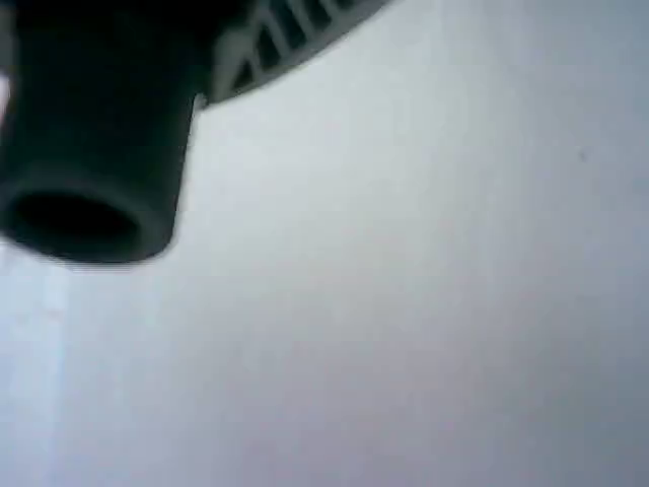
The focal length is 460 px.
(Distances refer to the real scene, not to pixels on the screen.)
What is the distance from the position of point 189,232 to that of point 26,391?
0.113 meters

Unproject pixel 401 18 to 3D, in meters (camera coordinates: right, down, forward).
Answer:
(0.037, -0.097, 0.205)

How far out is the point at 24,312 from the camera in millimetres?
223

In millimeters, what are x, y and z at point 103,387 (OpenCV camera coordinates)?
(-104, 73, 225)

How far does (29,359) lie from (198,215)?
0.359 feet

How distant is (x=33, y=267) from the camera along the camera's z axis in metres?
0.221

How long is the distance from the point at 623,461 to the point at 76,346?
0.890ft

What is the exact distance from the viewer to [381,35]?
206 millimetres

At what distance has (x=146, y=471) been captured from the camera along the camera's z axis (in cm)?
22.8

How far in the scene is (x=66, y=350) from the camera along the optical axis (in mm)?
224

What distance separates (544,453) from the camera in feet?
0.734

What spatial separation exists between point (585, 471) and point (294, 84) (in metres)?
0.232

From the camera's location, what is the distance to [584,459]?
0.734 feet

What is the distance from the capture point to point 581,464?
22.4 cm

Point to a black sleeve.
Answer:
[93,153]
